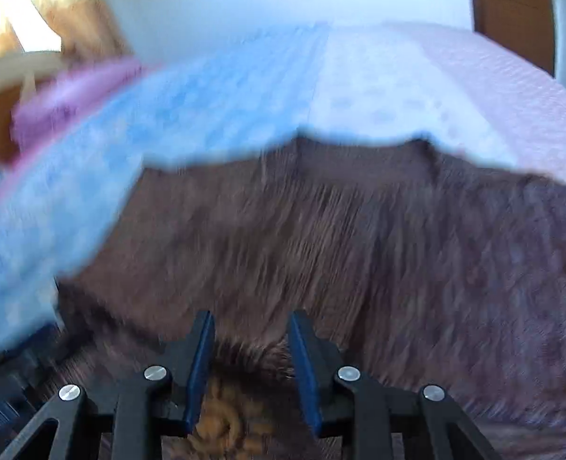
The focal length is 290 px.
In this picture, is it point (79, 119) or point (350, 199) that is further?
point (79, 119)

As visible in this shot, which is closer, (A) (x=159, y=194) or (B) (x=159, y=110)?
(A) (x=159, y=194)

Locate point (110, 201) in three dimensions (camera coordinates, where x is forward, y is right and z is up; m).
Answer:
(0.291, -0.197, 0.036)

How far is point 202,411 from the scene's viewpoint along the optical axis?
11.2 centimetres

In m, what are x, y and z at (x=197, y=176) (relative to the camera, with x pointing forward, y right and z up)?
(0.253, -0.077, 0.049)

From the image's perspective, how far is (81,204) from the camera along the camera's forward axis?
30.7 cm

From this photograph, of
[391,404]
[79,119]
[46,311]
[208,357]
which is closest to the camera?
[391,404]

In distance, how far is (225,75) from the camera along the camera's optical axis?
1.853ft

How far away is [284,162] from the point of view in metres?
0.238

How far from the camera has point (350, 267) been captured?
0.150m

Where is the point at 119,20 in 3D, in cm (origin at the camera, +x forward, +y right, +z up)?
(142.7, -110.8, 154.7)

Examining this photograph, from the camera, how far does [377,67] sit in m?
0.408

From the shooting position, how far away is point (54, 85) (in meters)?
0.925

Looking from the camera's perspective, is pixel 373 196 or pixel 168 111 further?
pixel 168 111

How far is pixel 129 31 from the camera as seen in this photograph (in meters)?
1.526

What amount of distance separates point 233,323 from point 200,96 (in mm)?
477

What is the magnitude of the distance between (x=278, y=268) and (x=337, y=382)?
0.301 ft

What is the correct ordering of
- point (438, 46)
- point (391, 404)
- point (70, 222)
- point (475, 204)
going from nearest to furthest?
point (391, 404) < point (475, 204) < point (70, 222) < point (438, 46)

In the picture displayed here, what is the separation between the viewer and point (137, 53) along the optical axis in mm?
1647

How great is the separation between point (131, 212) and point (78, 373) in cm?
14.5

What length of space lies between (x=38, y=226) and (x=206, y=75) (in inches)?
19.85

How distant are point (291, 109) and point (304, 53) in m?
0.339

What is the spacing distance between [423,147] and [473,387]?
0.182 meters
